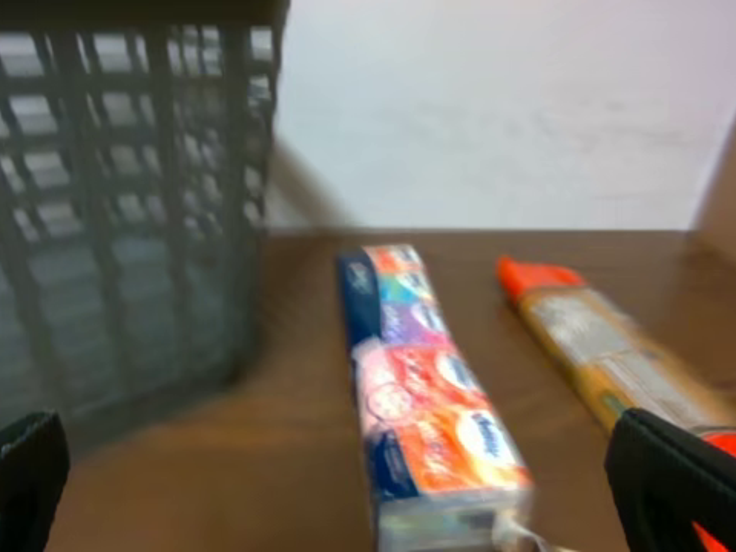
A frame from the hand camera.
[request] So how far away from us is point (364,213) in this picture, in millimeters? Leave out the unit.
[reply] 632
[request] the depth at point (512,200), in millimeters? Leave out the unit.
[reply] 649
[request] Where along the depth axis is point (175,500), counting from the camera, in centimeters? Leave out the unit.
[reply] 27.5
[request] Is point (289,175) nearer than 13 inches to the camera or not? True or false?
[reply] False
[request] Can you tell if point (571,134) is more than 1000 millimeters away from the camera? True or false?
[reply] False
